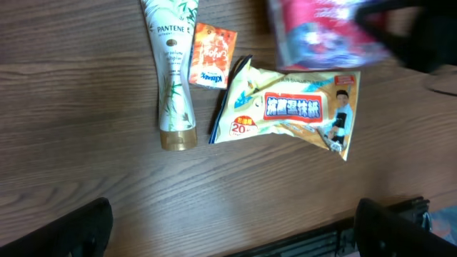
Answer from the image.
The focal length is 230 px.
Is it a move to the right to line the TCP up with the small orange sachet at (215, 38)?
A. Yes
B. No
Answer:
B
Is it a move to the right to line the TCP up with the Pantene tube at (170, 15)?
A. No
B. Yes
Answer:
A
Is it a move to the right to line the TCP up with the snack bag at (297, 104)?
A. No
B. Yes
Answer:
B
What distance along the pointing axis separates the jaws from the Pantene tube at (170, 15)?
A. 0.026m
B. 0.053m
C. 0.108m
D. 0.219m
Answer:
D
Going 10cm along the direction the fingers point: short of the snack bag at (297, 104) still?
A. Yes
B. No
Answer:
A
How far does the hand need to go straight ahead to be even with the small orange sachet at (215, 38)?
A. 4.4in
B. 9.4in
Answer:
B
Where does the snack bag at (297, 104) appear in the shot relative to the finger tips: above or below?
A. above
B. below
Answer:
A
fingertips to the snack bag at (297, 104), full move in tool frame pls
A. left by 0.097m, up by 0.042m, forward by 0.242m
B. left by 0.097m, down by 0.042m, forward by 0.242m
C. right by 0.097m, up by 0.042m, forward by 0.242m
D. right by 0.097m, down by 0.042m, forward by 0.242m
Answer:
D
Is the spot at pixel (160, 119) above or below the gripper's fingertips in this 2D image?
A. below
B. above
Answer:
B
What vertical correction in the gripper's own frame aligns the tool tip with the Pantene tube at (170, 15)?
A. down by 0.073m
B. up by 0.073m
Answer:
B
